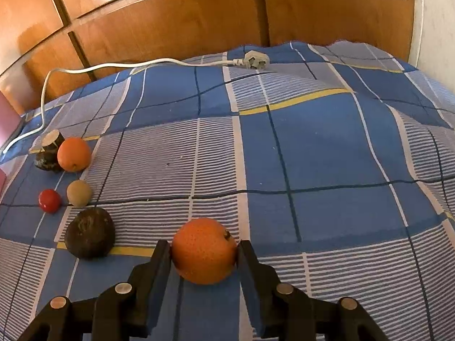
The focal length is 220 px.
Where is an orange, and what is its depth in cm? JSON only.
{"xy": [203, 247], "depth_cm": 10.9}
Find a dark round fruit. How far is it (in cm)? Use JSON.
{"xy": [91, 235], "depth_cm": 14.6}
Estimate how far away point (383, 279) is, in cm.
10.0
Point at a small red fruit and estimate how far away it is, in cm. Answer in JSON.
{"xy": [48, 199], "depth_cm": 18.8}
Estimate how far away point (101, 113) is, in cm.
30.6
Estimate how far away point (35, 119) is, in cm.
39.2
